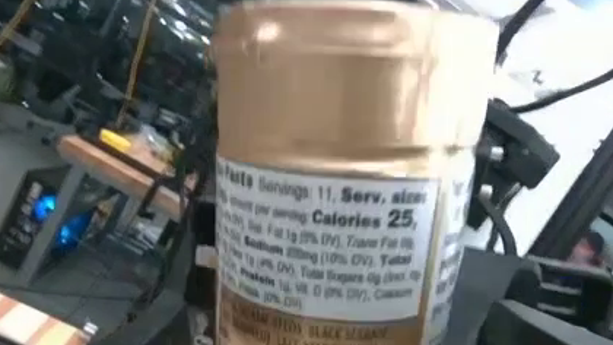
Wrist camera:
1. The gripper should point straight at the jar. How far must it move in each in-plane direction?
left: 0.5 cm; up: 2.6 cm
